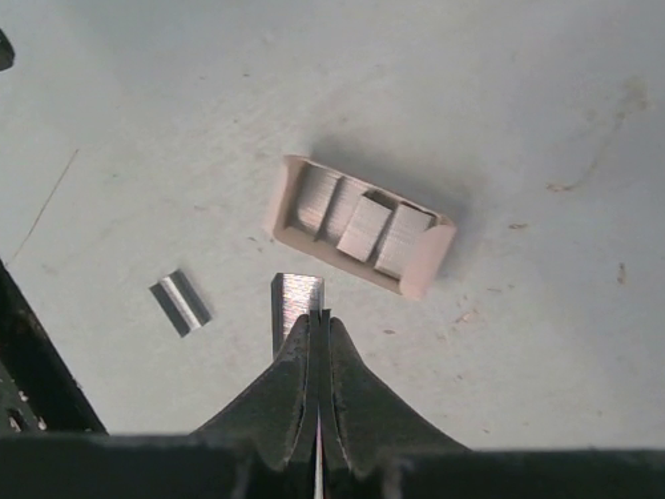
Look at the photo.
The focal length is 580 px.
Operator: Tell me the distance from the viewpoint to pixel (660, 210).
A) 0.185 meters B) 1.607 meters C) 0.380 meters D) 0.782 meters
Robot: A
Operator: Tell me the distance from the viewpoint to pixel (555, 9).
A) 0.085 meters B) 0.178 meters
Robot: B
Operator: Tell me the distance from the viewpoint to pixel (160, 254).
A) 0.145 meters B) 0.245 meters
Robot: B
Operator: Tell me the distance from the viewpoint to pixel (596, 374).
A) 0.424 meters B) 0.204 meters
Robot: B
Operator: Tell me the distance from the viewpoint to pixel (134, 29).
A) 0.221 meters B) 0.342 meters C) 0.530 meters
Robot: A
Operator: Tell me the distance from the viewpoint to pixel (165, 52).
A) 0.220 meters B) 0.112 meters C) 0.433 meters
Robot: A
